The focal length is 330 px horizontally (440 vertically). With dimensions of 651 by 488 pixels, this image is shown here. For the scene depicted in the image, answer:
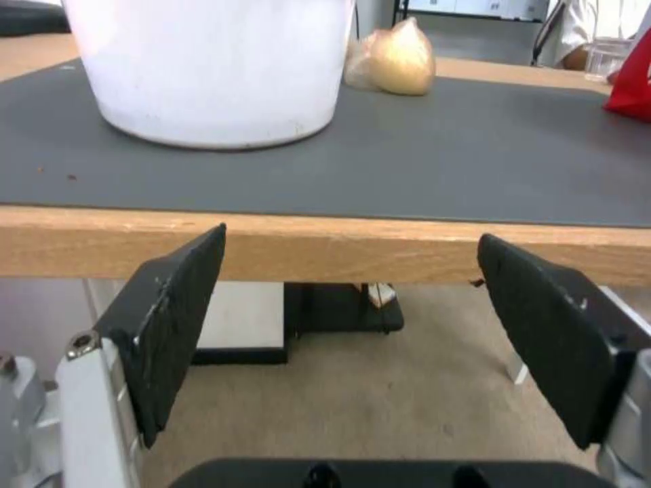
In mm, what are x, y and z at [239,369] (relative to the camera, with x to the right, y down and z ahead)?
(-275, 304, 1077)

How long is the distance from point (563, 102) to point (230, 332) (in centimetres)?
95.7

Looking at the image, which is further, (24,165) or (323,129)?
(323,129)

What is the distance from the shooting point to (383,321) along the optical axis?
120.1 centimetres

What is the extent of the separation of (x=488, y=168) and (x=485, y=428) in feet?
3.125

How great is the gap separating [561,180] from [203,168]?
248mm

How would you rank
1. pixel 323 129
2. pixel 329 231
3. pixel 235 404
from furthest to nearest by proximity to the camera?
pixel 235 404, pixel 323 129, pixel 329 231

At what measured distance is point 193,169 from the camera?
19.8 cm

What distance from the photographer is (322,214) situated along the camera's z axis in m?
0.175

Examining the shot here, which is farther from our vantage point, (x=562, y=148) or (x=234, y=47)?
(x=562, y=148)

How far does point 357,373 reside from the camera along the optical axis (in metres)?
1.092

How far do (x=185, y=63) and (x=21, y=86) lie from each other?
0.709 feet

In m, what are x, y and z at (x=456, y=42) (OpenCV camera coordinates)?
(1.153, -1.318, 2.843)

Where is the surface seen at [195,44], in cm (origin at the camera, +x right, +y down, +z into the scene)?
(-7.2, -8.5, 18.5)

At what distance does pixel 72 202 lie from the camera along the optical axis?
6.44 inches

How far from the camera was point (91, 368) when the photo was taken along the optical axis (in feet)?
0.230

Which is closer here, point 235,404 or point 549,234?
point 549,234

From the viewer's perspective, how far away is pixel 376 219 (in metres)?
0.177

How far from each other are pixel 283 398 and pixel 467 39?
2849mm

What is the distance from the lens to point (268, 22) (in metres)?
0.192

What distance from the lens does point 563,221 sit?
0.189m

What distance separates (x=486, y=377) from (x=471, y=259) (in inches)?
44.04

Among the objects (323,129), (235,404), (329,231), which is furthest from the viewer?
(235,404)
